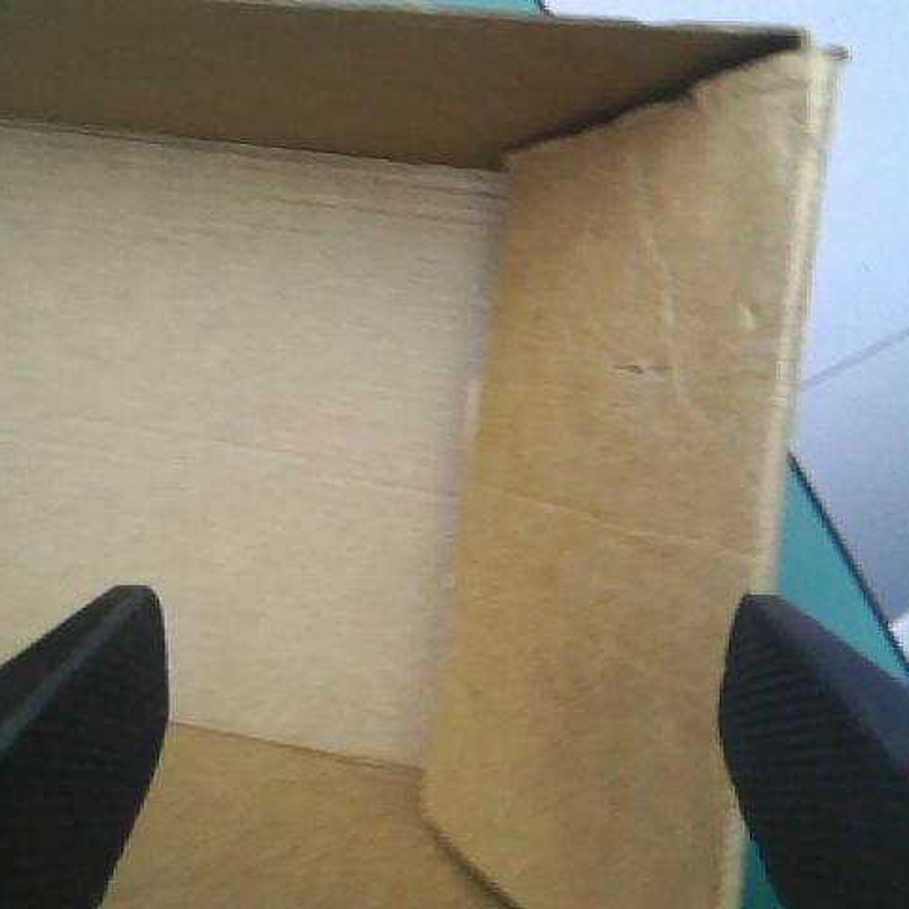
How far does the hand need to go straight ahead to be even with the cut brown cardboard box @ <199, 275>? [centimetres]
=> Close to 18.9 cm.
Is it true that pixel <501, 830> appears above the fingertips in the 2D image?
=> No.
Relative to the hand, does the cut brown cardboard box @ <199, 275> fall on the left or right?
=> Left, I think.
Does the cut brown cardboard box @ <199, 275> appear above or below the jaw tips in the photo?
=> In the photo, the cut brown cardboard box @ <199, 275> is above the jaw tips.
